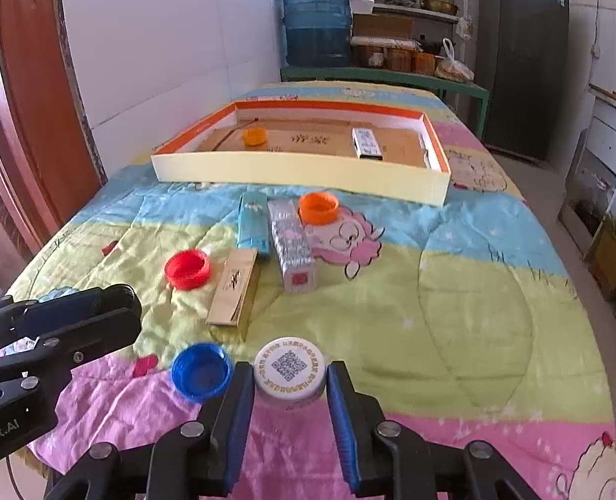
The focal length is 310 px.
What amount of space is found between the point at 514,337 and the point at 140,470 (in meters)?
0.198

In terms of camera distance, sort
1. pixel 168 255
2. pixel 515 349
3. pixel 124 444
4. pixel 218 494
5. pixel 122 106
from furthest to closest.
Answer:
pixel 122 106 > pixel 168 255 > pixel 515 349 > pixel 124 444 > pixel 218 494

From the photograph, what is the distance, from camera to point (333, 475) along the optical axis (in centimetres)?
10.3

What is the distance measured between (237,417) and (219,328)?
0.089 meters

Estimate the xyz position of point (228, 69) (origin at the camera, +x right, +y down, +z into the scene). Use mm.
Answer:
(-182, -445, 640)

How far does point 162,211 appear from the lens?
0.260m

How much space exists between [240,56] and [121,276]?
72.9 cm

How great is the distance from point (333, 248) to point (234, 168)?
0.138 metres

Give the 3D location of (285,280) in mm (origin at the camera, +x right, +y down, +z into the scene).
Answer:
(-13, 18, 179)

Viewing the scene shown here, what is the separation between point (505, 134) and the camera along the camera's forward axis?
1.765 meters

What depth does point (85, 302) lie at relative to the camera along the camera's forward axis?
0.435 ft

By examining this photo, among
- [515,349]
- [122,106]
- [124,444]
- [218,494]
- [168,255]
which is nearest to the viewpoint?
[218,494]

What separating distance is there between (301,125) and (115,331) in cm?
38.7

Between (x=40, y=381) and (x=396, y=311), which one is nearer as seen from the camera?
(x=40, y=381)

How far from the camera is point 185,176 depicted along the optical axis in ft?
0.997

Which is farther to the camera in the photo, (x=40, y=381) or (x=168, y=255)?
(x=168, y=255)

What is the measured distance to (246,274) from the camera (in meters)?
0.174

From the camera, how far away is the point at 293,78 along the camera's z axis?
111.2 cm

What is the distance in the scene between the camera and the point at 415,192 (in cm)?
26.0

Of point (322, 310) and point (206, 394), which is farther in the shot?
point (322, 310)

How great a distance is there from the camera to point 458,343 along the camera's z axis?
0.153 metres

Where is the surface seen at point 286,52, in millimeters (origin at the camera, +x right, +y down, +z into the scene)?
(-72, -810, 1064)

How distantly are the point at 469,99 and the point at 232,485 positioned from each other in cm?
272.5
